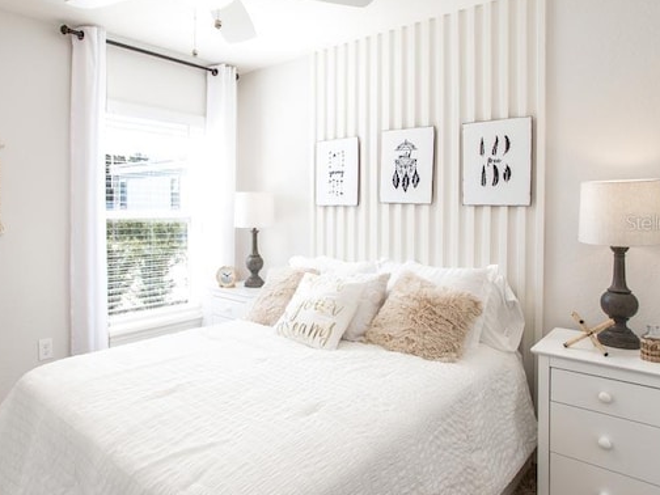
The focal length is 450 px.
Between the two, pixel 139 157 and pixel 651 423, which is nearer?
pixel 651 423

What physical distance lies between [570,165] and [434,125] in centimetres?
78

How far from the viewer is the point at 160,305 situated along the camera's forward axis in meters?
3.50

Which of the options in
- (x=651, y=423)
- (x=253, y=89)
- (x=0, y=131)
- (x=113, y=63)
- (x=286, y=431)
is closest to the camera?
(x=286, y=431)

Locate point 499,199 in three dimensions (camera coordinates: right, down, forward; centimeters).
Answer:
(92, -27, 253)

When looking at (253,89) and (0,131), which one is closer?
(0,131)

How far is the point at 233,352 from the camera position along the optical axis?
2.10 m

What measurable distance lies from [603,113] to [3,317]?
348cm

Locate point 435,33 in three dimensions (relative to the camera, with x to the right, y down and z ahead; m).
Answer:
(0.63, -1.29, 2.69)

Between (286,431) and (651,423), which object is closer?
(286,431)

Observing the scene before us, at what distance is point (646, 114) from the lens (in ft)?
7.13

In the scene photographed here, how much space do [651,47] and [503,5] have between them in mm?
731

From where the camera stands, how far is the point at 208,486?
44.7 inches

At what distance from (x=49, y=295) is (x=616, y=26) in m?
3.50

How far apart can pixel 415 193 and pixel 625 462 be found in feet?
5.34

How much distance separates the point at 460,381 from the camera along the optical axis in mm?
1886

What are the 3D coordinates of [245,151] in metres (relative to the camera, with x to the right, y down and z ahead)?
(-0.75, -0.85, 3.87)

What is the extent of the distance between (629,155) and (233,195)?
2618mm

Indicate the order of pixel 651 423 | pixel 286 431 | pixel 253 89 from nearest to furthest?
1. pixel 286 431
2. pixel 651 423
3. pixel 253 89

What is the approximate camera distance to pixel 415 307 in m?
2.24

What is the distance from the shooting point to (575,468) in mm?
2016

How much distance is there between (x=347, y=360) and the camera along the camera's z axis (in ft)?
6.69

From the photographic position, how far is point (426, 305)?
2222 millimetres
